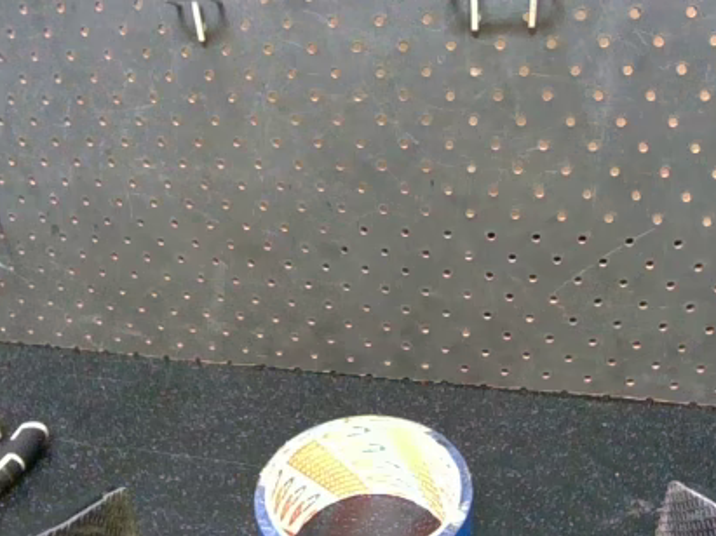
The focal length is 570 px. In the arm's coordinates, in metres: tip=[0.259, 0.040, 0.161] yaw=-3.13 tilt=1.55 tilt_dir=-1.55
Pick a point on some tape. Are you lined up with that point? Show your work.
Tape: pixel (363, 521)
Where the gripper would land if lowered straight down: below the picture
Offset right in the picture ≈ -0.027 m
Offset up in the picture ≈ 0.128 m
Picture right, in the arm's axes = (cos(yaw), sin(yaw)) = (cos(-3.13), sin(-3.13)) = (-1.000, -0.012)
Picture up, in the arm's axes = (-sin(yaw), cos(yaw)) = (0.012, -1.000)
Move = offset right · picture right + offset up · picture up = -0.027 · (-1.000, -0.012) + 0.128 · (0.012, -1.000) = (0.029, -0.128) m
Target = tip + move = (0.259, 0.040) + (0.029, -0.128) = (0.288, -0.088) m
Distance to move = √(0.029² + (-0.128)²) = 0.131 m
Lined up (within 0.02 m)? 0.131 ≥ 0.02, so no
